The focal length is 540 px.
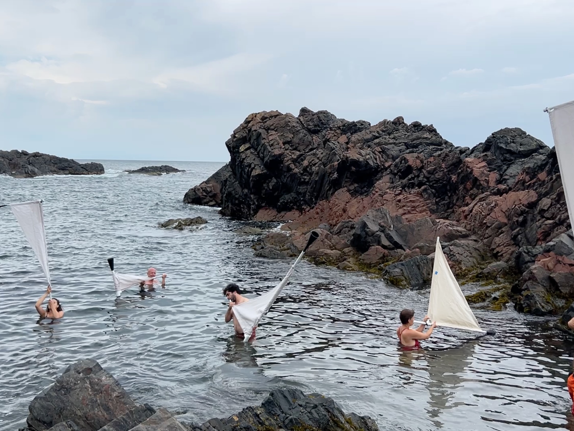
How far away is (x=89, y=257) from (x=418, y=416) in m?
22.5

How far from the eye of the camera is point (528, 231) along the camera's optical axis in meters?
23.4

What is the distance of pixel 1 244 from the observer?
1234 inches

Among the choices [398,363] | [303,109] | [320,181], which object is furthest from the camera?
[303,109]

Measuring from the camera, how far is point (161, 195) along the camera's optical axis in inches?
2930

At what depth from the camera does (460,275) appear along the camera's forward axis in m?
21.9

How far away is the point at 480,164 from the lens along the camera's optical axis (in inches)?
1273

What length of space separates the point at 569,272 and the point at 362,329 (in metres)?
7.00

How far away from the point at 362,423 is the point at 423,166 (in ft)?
95.6

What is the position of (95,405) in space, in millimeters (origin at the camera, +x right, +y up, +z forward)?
(-3046, -3021, 8678)

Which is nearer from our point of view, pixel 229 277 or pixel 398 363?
pixel 398 363

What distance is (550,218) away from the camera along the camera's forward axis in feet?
75.5

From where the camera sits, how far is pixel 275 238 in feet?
104

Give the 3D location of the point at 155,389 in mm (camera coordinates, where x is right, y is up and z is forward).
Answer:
(-2699, -3583, 11152)

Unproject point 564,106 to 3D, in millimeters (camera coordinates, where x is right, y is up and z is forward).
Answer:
(4603, 1798, 8745)

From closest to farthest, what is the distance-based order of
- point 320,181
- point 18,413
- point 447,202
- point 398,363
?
point 18,413 < point 398,363 < point 447,202 < point 320,181

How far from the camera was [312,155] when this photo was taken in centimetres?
4567

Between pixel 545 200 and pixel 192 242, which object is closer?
pixel 545 200

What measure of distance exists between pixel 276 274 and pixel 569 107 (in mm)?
16983

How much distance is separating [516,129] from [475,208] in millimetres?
9550

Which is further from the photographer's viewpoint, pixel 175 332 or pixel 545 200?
pixel 545 200

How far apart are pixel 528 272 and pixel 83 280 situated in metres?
17.2

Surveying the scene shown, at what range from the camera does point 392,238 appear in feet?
84.9
